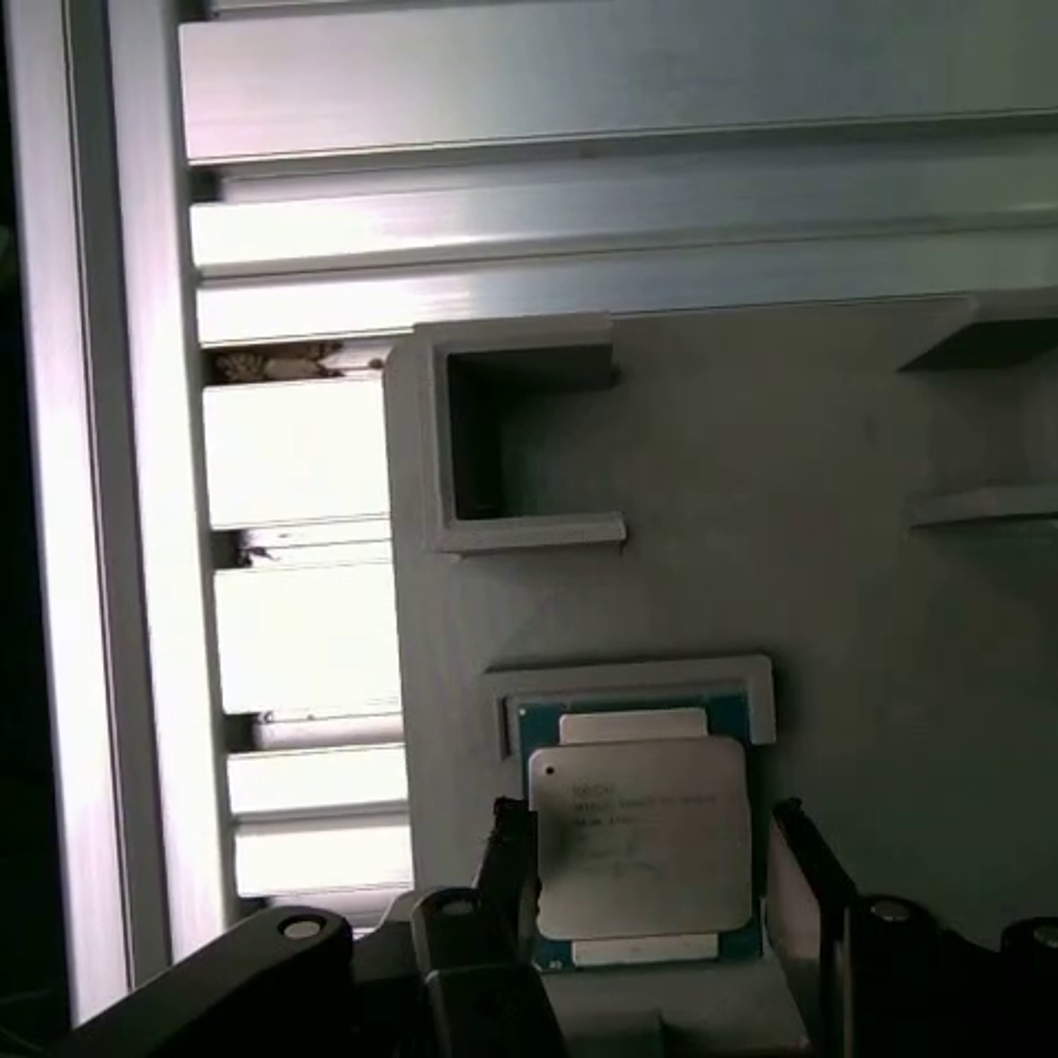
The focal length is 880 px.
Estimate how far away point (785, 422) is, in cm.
18.4
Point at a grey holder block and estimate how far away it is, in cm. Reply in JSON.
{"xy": [1048, 384], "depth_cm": 17.4}
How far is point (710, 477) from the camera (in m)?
0.183
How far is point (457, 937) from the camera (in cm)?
10.5
